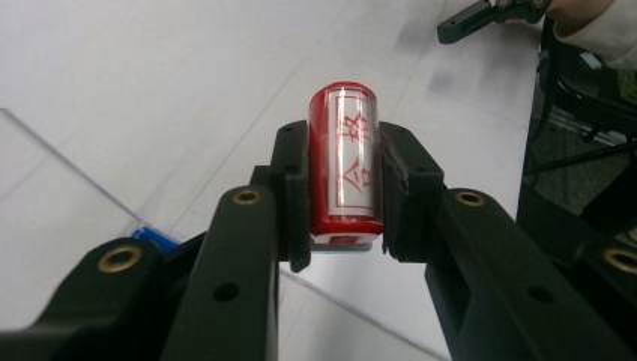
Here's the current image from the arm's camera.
Prompt: How far is the point at [143, 224] from where the picture was taken? Use centimetres. Number only.
Response: 20

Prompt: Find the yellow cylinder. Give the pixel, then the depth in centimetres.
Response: Not in view.

Prompt: Can you tell how far the point at [42, 110] is from the camera? Use centimetres. Number only.
Response: 23

Prompt: Does this frame include the small red cylinder?
Response: Yes.

